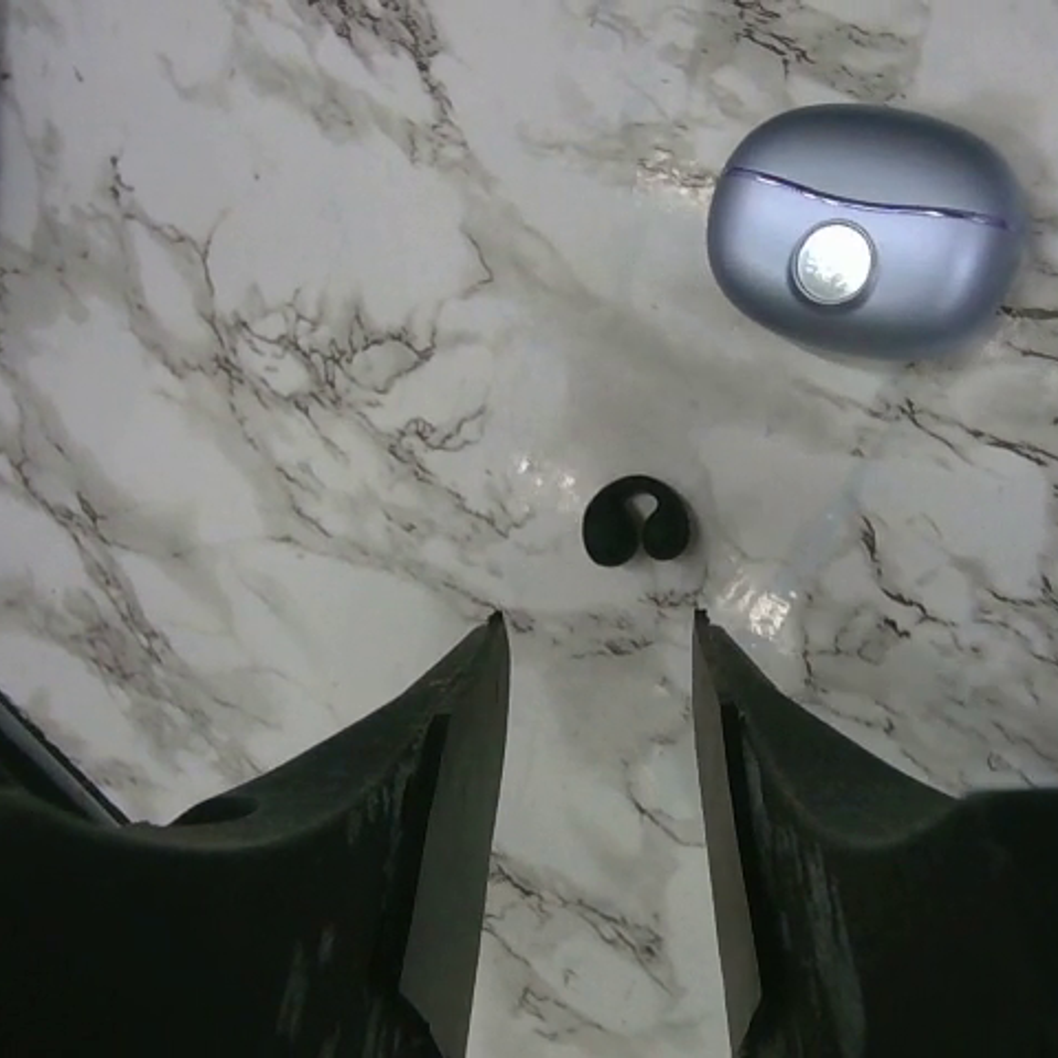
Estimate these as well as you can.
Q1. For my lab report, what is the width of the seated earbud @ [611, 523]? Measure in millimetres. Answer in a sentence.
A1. To fit around the seated earbud @ [611, 523], the fingers should spread 18 millimeters.

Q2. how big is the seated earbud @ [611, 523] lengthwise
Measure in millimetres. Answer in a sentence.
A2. The true length of the seated earbud @ [611, 523], not its pixel size, is 26 millimeters.

